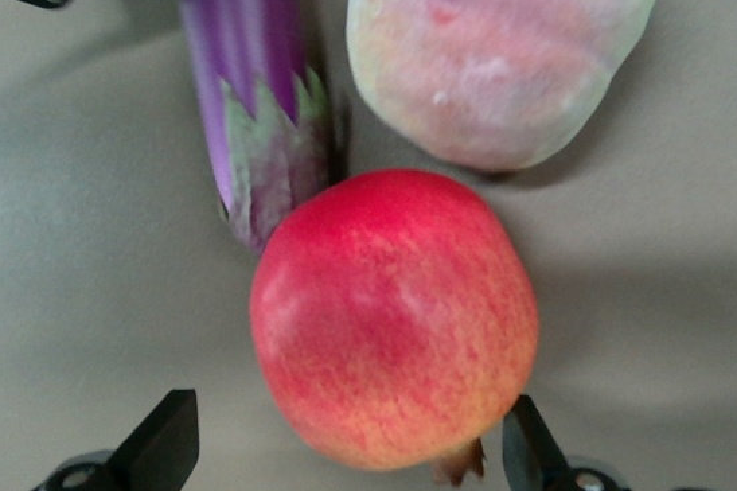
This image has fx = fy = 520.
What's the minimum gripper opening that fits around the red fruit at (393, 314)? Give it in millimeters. around 71 mm
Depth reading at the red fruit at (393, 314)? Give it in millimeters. around 115 mm
